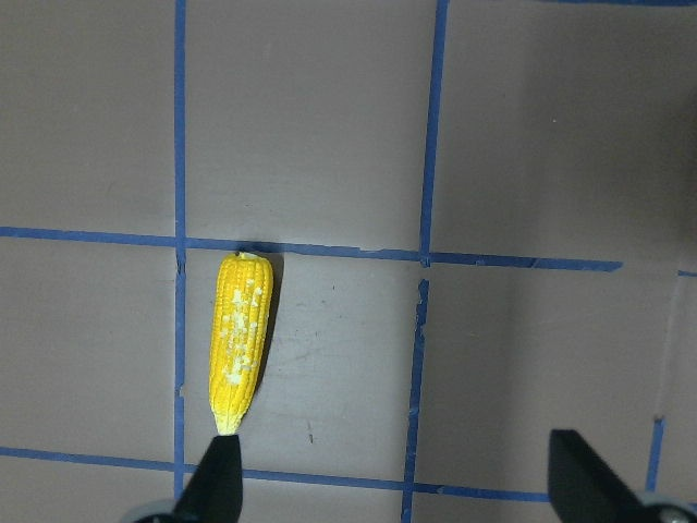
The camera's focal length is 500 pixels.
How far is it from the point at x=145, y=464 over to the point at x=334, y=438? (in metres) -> I'd say 0.208 m.
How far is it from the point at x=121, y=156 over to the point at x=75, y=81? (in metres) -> I'd say 0.082 m.
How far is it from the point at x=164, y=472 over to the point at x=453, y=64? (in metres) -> I'd say 0.509 m.
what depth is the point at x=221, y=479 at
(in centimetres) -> It's roughly 12.5 cm from the lens.
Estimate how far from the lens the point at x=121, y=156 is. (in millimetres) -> Depth: 493 mm.
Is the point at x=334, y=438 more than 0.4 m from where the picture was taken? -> Yep
